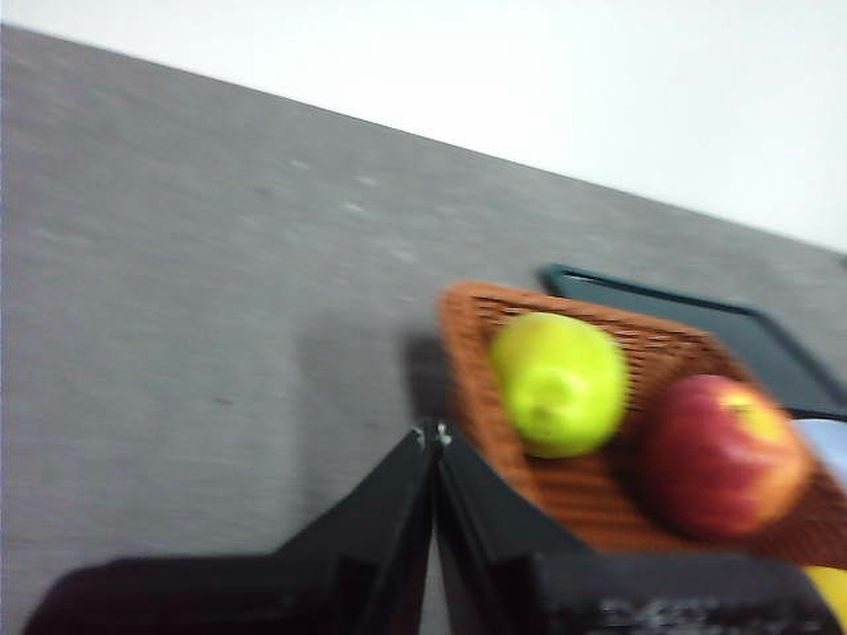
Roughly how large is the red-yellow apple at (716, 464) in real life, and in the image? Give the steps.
Physical size: about 7.7 cm
Edges: (674, 524), (765, 397)
Size in the image = sqrt((765 - 674)^2 + (524 - 397)^2) = 156 px
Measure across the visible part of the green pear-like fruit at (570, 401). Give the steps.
Physical size: about 6.8 cm
Edges: (542, 312), (586, 451)
Size in the image = sqrt((586 - 542)^2 + (451 - 312)^2) = 146 px
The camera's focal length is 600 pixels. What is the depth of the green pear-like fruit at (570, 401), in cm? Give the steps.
Distance from the camera = focal length * physical size / size in the image = 600 * 6.8 / 146 = 27.9 cm
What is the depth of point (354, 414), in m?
0.310
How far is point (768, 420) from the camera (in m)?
0.283
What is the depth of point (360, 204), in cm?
52.8
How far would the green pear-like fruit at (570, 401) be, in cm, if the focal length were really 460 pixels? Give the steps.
Distance from the camera = focal length * physical size / size in the image = 460 * 6.8 / 146 = 21.4 cm
